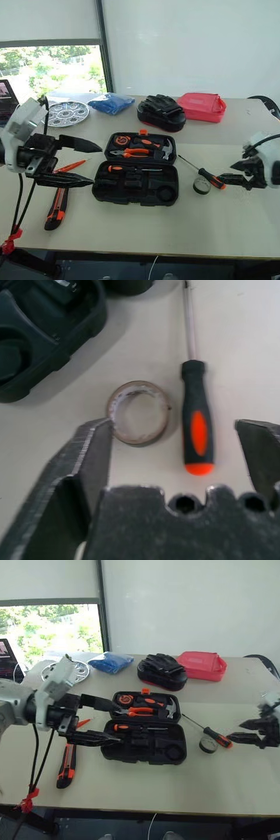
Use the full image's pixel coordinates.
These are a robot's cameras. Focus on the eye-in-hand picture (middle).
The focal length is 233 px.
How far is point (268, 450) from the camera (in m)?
0.08
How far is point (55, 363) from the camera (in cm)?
19.6
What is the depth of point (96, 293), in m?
0.20
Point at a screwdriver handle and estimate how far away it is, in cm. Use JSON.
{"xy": [197, 420], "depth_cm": 17.6}
